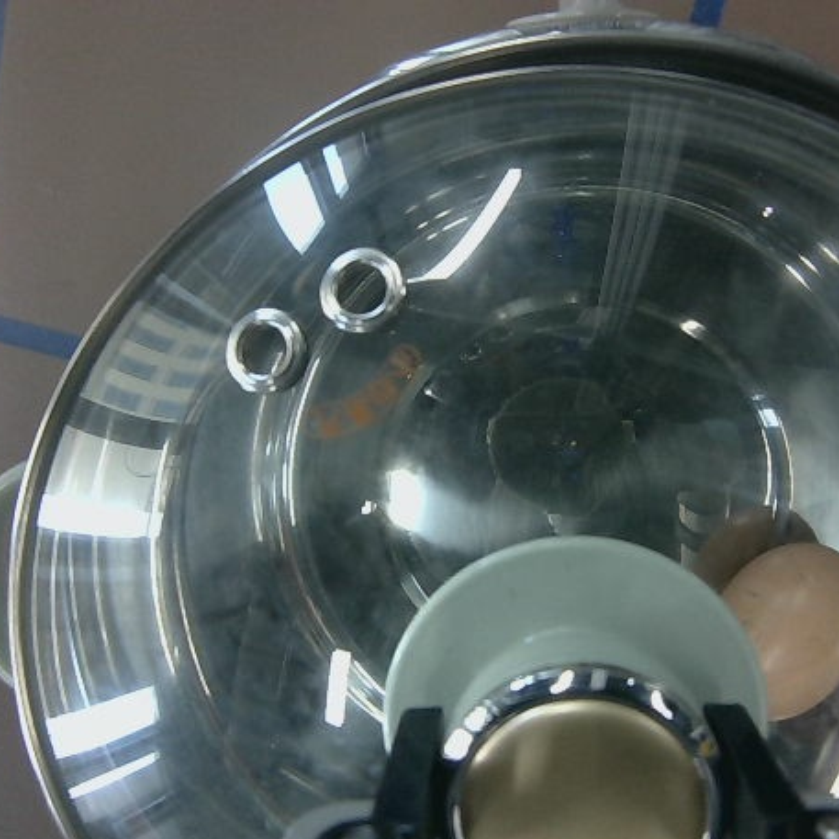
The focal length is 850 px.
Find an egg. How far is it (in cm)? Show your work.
Position in the image: (799, 597)
Edges: (777, 547), (833, 691)
Span in pixels = sqrt((833 - 777)**2 + (691 - 547)**2) = 155 px
True span ~ 4.5 cm
Depth = focal length * true span / span in pixels = 850 * 4.5 / 155 = 24.7 cm
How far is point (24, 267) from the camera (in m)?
0.312
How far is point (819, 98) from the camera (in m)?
0.157
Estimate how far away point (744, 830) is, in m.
0.128
